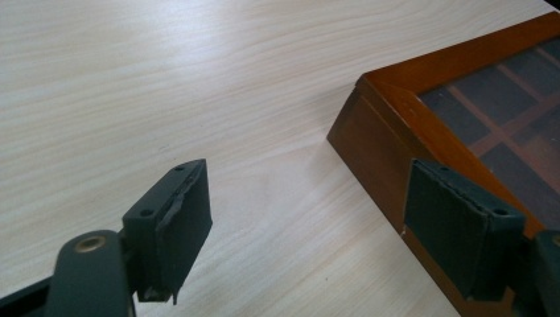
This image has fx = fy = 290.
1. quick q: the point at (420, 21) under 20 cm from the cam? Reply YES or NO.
NO
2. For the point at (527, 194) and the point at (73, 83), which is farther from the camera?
The point at (73, 83) is more distant.
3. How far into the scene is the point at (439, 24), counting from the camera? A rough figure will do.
Around 34 cm.
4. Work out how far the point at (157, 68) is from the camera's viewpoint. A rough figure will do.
Roughly 21 cm.
